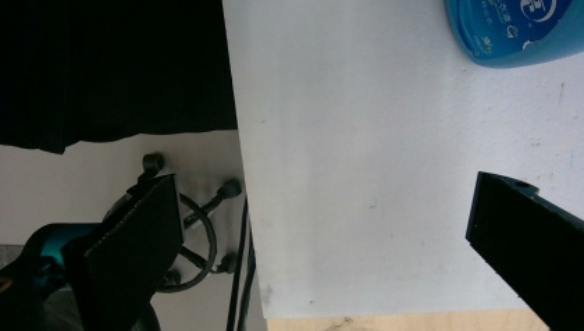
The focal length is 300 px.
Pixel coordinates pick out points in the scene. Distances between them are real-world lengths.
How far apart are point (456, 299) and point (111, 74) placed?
38.2 centimetres

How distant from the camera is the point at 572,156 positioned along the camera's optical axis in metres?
0.225

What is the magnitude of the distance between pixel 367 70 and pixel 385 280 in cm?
17.1

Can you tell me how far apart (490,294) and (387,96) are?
0.189 metres

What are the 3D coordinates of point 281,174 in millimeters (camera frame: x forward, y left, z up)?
(236, 8, -7)

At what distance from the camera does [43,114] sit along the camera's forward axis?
1.012 ft

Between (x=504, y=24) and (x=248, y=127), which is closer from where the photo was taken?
(x=504, y=24)

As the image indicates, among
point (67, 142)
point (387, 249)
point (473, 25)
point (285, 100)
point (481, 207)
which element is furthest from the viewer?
point (67, 142)

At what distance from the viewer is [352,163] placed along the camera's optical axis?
0.761 feet

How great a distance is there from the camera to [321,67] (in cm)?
21.7

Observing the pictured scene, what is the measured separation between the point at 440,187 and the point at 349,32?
134mm

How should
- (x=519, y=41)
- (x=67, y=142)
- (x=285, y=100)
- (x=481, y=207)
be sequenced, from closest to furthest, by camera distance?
(x=481, y=207) < (x=519, y=41) < (x=285, y=100) < (x=67, y=142)

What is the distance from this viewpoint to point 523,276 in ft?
0.248

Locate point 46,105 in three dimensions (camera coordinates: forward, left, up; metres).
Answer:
(0.302, 0.248, 0.061)

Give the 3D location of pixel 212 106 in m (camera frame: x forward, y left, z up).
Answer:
(0.340, 0.090, 0.067)

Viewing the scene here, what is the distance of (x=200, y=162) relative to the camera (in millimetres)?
911

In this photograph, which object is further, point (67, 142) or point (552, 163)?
point (67, 142)

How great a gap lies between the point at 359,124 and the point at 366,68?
4.0 centimetres

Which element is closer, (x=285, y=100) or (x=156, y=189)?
(x=156, y=189)

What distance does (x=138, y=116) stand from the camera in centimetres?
32.9

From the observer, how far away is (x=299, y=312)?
0.868 feet

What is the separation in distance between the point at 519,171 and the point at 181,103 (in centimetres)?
31.5

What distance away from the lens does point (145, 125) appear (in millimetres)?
348
